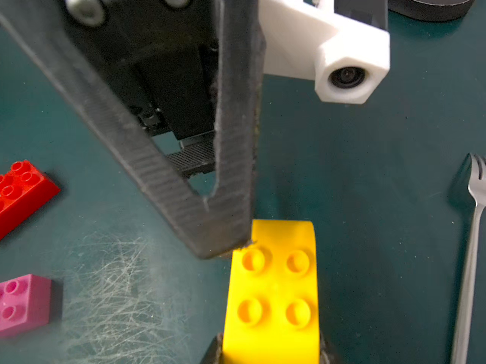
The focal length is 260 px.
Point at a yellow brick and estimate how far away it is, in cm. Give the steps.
Pixel: (271, 317)
Opposite edges: (227, 307), (317, 310)
Size in pixels = sqrt((317 - 227)^2 + (310 - 307)^2) = 90 px
Real size ≈ 3.1 cm
Distance = focal length * real size / size in pixels = 260 * 3.1 / 90 = 9.0 cm
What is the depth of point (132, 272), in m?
0.201
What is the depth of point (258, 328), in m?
0.086
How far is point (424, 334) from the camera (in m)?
0.180
